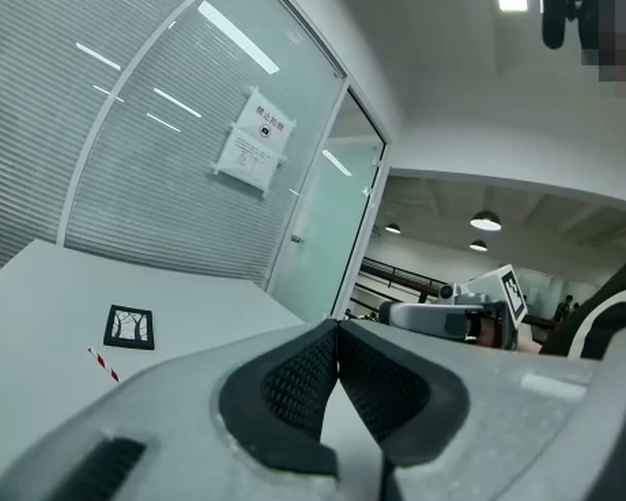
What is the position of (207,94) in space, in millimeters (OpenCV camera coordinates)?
(-513, -700, 749)

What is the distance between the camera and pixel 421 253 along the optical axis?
5.21 metres

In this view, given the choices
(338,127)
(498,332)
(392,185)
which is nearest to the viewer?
(498,332)

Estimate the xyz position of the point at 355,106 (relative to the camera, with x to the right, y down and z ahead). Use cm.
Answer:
(36.6, -129.2, 155.3)

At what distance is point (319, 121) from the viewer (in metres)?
1.26

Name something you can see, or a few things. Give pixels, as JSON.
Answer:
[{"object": "card", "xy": [128, 327]}, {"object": "straw", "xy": [102, 362]}]

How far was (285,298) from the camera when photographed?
165.7 cm

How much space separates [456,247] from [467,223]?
69.7cm

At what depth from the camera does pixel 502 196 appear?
10.540ft

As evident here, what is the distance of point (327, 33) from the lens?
39.43 inches

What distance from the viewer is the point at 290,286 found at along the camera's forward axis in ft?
5.44

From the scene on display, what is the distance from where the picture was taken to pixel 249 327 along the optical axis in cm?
67.5

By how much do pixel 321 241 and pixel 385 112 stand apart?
1513 mm

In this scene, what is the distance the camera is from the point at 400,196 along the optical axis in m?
5.08

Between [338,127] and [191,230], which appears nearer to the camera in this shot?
[191,230]

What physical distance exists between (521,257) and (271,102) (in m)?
6.03

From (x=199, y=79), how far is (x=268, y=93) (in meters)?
0.39

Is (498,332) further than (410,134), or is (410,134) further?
(410,134)
